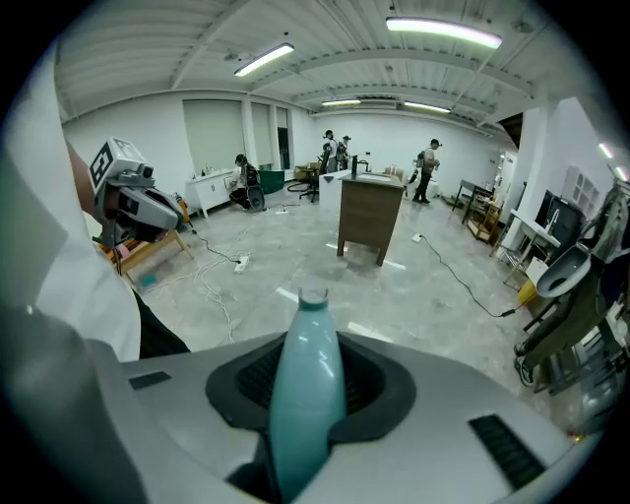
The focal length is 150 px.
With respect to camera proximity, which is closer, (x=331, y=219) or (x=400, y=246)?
(x=400, y=246)

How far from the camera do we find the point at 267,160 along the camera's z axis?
12.915 feet

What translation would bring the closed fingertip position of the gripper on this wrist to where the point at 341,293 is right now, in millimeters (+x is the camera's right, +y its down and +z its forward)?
(204, 212, 1014)

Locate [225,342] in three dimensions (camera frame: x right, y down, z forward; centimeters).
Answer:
(-57.7, 53.3, 80.5)

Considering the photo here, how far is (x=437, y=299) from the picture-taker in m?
1.008

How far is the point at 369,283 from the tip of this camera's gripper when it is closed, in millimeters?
1193

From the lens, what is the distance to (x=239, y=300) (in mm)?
1073

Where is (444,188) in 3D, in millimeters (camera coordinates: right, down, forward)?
(4069, -2241, 3564)

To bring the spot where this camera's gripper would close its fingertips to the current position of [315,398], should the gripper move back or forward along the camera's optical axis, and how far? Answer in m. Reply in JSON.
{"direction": "back", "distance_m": 0.045}

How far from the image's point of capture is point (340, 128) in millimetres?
4166

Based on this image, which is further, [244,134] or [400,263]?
[244,134]

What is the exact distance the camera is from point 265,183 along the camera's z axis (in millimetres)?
3335

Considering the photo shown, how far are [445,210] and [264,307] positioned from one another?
4.301 m

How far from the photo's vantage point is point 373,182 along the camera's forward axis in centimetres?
95.8

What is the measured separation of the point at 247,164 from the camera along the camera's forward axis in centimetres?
217.7

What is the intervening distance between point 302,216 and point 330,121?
4652 mm

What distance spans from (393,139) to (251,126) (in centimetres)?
416.7

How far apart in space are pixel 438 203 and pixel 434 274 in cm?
348.6

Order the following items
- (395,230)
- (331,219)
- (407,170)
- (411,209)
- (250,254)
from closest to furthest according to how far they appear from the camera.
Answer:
(250,254) < (395,230) < (331,219) < (411,209) < (407,170)

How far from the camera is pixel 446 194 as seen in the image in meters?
3.613

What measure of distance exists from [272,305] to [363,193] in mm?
1075

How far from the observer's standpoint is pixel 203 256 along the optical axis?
1.541 m

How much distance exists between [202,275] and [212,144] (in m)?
3.152

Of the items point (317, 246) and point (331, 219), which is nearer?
point (317, 246)

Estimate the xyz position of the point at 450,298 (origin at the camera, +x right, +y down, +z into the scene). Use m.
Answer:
(1.157, 0.337, 0.997)

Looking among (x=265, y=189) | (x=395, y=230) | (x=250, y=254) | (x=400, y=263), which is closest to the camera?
(x=400, y=263)

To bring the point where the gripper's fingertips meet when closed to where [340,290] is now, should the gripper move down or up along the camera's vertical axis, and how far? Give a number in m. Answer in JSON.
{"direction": "down", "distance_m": 0.194}
